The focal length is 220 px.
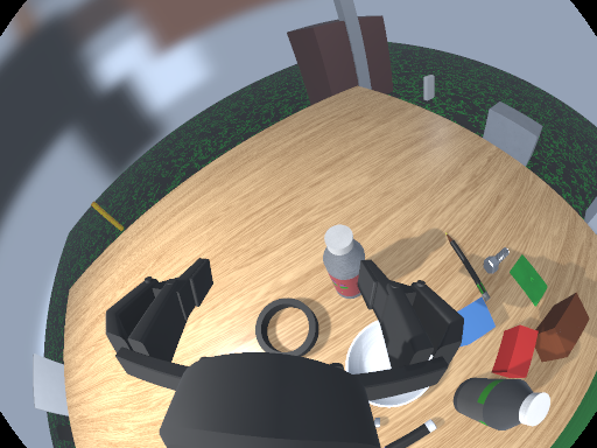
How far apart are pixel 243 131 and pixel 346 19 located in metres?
1.60

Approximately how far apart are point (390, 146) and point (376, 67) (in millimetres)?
1837

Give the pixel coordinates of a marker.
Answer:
[413,435]

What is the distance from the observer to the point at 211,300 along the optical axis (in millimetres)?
389

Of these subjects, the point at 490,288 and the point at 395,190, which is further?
the point at 395,190

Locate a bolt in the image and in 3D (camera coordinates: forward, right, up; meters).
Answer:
(494, 260), at (0.244, 0.309, -0.058)

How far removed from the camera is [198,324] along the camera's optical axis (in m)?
0.36

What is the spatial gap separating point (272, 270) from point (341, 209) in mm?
176

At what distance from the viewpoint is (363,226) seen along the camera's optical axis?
0.39 m

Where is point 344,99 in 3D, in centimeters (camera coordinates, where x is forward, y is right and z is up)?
(71.1, 17.1, 46.0)

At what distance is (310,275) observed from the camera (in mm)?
363

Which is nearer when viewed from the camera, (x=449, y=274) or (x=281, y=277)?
(x=449, y=274)

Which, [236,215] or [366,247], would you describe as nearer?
[366,247]

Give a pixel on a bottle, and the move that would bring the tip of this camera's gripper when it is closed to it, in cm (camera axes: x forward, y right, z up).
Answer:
(343, 260), offset (10.0, 5.7, -0.9)

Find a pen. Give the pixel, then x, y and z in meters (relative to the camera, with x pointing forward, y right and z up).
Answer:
[469, 268], at (0.269, 0.271, -0.071)

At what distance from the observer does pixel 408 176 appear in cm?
42.1

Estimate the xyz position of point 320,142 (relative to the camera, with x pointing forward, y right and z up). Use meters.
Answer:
(0.579, 0.060, 0.225)

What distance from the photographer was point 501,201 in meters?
0.31

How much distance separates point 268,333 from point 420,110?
28.72 inches

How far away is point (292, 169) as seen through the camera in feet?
1.78

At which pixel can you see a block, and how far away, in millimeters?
[476,321], 195 millimeters

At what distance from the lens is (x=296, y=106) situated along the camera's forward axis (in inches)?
88.77

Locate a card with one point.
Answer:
[528,280]
